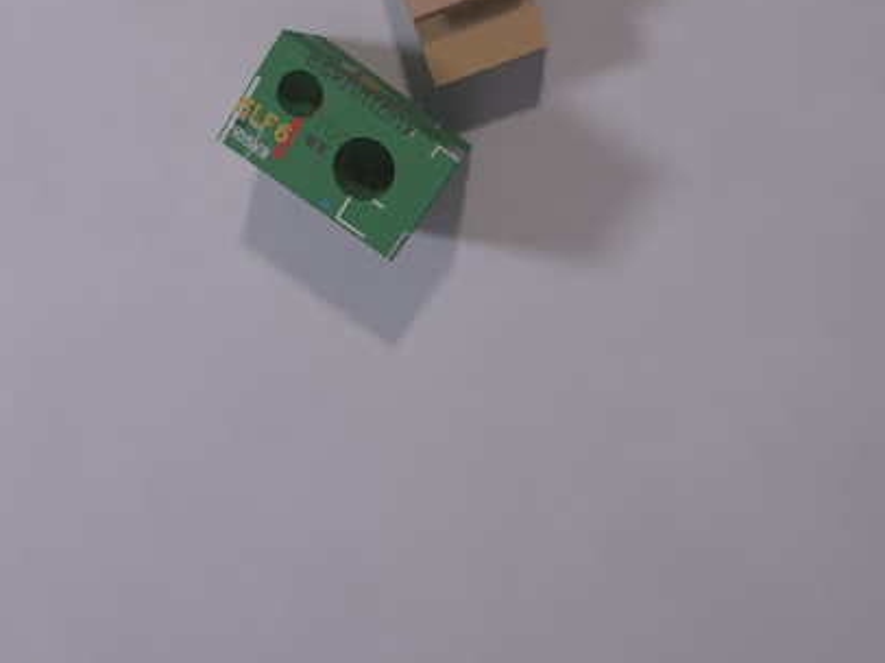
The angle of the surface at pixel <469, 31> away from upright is 90 deg.
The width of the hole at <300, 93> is 1.6 cm.
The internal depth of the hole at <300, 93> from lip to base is 1.7 cm.
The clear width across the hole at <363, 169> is 2.3 cm.
